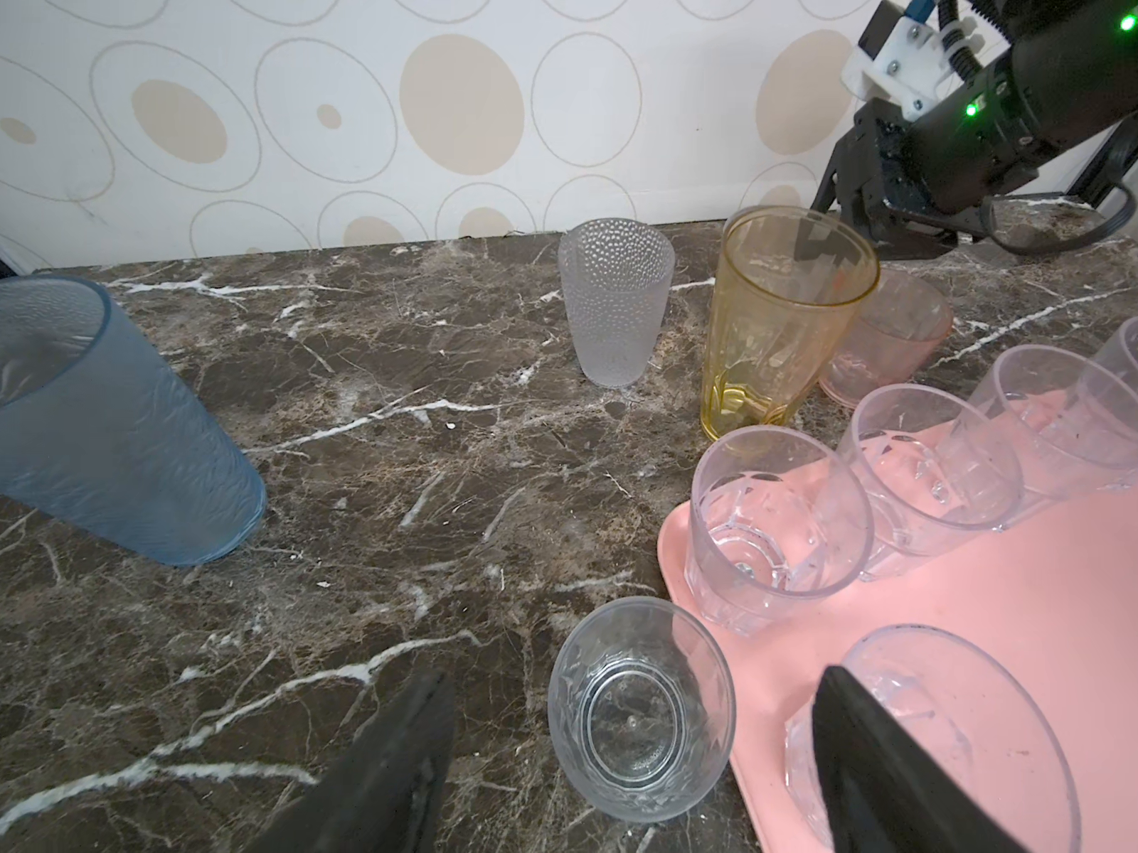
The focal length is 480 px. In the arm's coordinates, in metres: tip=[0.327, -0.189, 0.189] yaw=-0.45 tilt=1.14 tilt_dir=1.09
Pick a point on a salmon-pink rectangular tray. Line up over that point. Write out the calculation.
Salmon-pink rectangular tray: at (1131, 605)
Where the gripper would land: (603, 783)
Gap right in the image ≈ 0.324 m
Gap up in the image ≈ 0.081 m
Image right, in the arm's axes = (cos(yaw), sin(yaw)) = (cos(-0.45), sin(-0.45)) = (0.900, -0.435)
Image up, in the arm's axes = (-sin(yaw), cos(yaw)) = (0.435, 0.900)
Move = gap right × image right + gap up × image up = 0.324 × (0.900, -0.435) + 0.081 × (0.435, 0.900) = (0.327, -0.068) m
New position = tip + move = (0.327, -0.189) + (0.327, -0.068) = (0.654, -0.257) m
Length of the move = √(0.327² + (-0.068)²) = 0.334 m
Already lined up (within 0.02 m)? 0.334 ≥ 0.02, so no
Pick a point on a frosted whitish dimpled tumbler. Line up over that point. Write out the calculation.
Frosted whitish dimpled tumbler: at (614, 253)
Where the gripper would land: (603, 783)
Gap right in the image ≈ 0.000 m
Gap up in the image ≈ 0.283 m
Image right, in the arm's axes = (cos(yaw), sin(yaw)) = (cos(-0.45), sin(-0.45)) = (0.900, -0.435)
Image up, in the arm's axes = (-sin(yaw), cos(yaw)) = (0.435, 0.900)
Move = gap right × image right + gap up × image up = 0.000 × (0.900, -0.435) + 0.283 × (0.435, 0.900) = (0.123, 0.255) m
New position = tip + move = (0.327, -0.189) + (0.123, 0.255) = (0.450, 0.066) m
Length of the move = √(0.123² + 0.255²) = 0.283 m
Already lined up (within 0.02 m)? 0.283 ≥ 0.02, so no
